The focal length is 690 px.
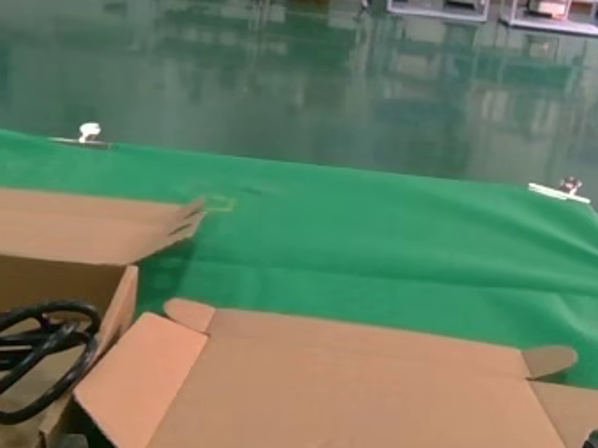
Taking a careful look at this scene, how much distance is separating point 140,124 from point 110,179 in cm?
252.7

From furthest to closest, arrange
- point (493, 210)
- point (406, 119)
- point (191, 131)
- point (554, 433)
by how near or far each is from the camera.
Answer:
1. point (406, 119)
2. point (191, 131)
3. point (493, 210)
4. point (554, 433)

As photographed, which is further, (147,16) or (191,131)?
(147,16)

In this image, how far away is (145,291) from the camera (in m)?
0.576

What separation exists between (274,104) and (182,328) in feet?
10.545

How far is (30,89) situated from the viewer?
3.456 m

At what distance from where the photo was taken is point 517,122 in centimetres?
378.0

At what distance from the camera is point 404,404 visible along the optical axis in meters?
0.449

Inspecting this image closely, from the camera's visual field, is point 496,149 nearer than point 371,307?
No

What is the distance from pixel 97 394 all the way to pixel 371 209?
0.450 m

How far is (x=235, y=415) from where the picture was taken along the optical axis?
16.04 inches

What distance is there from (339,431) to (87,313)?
0.168 metres

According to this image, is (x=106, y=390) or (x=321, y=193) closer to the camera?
(x=106, y=390)

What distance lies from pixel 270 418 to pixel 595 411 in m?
0.226

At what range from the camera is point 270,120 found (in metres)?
3.418

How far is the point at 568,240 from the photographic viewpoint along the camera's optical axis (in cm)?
73.7

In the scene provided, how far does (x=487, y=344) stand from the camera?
542mm

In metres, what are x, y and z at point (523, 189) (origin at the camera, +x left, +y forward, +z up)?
(-0.276, 0.855, 0.043)

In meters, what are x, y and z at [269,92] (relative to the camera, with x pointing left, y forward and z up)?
(0.167, 3.805, 0.732)

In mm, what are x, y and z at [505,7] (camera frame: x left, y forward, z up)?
(-1868, 6105, 1953)

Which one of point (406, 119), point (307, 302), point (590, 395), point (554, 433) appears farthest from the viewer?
point (406, 119)

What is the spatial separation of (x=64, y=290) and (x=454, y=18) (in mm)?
5858

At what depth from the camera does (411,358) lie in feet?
1.673
